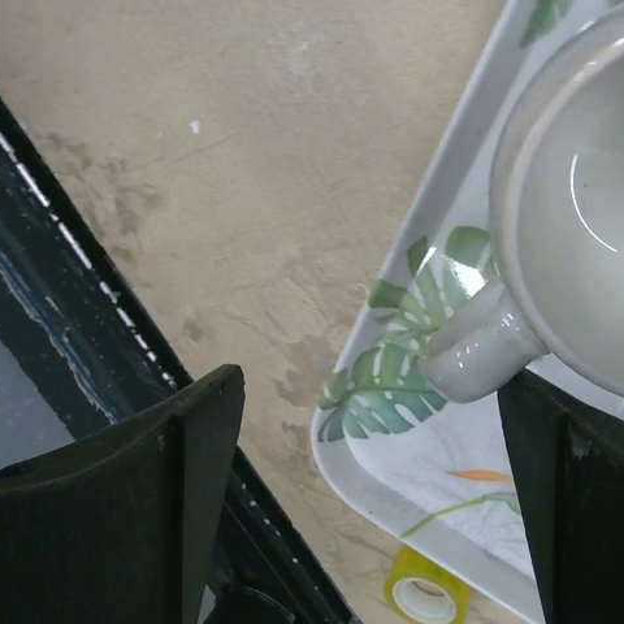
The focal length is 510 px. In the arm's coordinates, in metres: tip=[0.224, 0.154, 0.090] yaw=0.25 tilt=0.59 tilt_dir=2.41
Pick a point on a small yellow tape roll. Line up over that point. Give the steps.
Small yellow tape roll: pixel (427, 594)
Where the gripper would land: (434, 287)
Gap right in the image ≈ 0.002 m
Gap up in the image ≈ -0.190 m
Image right, in the arm's axes = (cos(yaw), sin(yaw)) = (cos(0.25), sin(0.25)) = (0.969, 0.247)
Image up, in the arm's axes = (-sin(yaw), cos(yaw)) = (-0.247, 0.969)
Move = gap right · image right + gap up · image up = 0.002 · (0.969, 0.247) + (-0.190) · (-0.247, 0.969) = (0.049, -0.184) m
Target = tip + move = (0.224, 0.154) + (0.049, -0.184) = (0.273, -0.030) m
Distance to move = √(0.049² + (-0.184)²) = 0.190 m
Lined up to begin with (within 0.02 m)? 0.190 ≥ 0.02, so no
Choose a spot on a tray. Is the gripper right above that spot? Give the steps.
Tray: pixel (419, 462)
Where the gripper would land: (434, 287)
Gap right in the image ≈ -0.004 m
Gap up in the image ≈ -0.094 m
Image right, in the arm's axes = (cos(yaw), sin(yaw)) = (cos(0.25), sin(0.25)) = (0.969, 0.247)
Image up, in the arm's axes = (-sin(yaw), cos(yaw)) = (-0.247, 0.969)
Move = gap right · image right + gap up · image up = -0.004 · (0.969, 0.247) + (-0.094) · (-0.247, 0.969) = (0.019, -0.092) m
Target = tip + move = (0.224, 0.154) + (0.019, -0.092) = (0.243, 0.062) m
Distance to move = √(0.019² + (-0.092)²) = 0.094 m
Lined up (within 0.02 m)? 0.094 ≥ 0.02, so no
